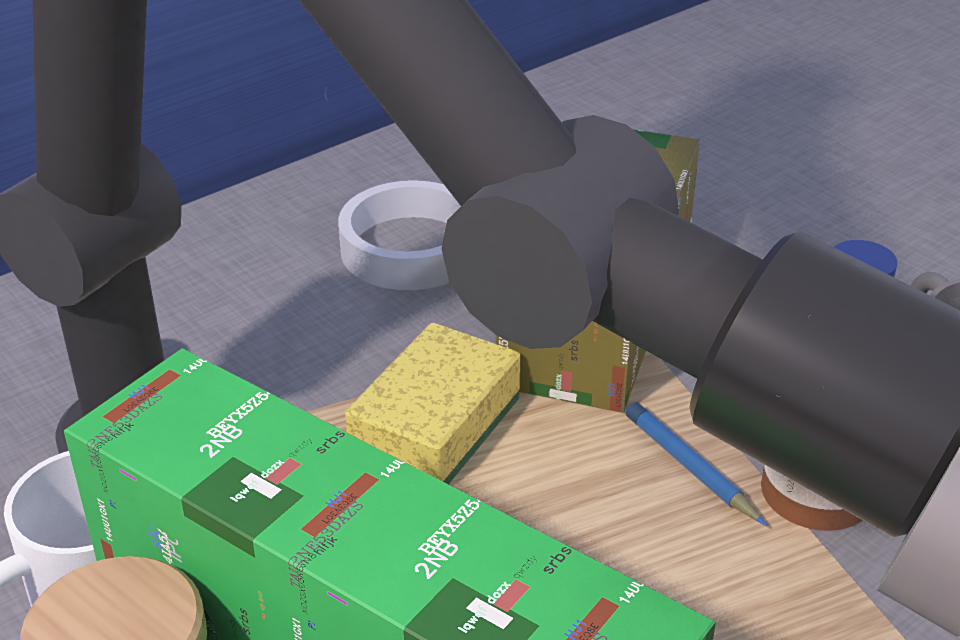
Pick the nearer of the pen at pixel (691, 460) and the spot at pixel (181, 580). Use a full sentence. Between the pen at pixel (691, 460) and the spot at pixel (181, 580), the lens is nearest to the spot at pixel (181, 580).
Is the sponge at pixel (438, 400) at less than 390 millimetres from the camera? Reply YES or NO. NO
Tell me the distance from the viewpoint to the spot at pixel (879, 99). Use a full sentence. The range from the camera to the spot at pixel (879, 99) is 1056 millimetres.
What's the as-the-crow-flies distance from the spot at pixel (181, 580) to the sponge at pixel (438, 400)? Use a full sentence. The sponge at pixel (438, 400) lies at a distance from the spot at pixel (181, 580) of about 253 millimetres.
I need to know which of the spot at pixel (482, 1) and the spot at pixel (867, 585) is farther from the camera. Use a full sentence. Checking the spot at pixel (482, 1) against the spot at pixel (867, 585), the farther from the camera turns out to be the spot at pixel (482, 1).
Between the spot at pixel (454, 247) and the spot at pixel (564, 367), what's closest to the camera? Use a full sentence. Between the spot at pixel (454, 247) and the spot at pixel (564, 367), the one more in the foreground is the spot at pixel (454, 247).
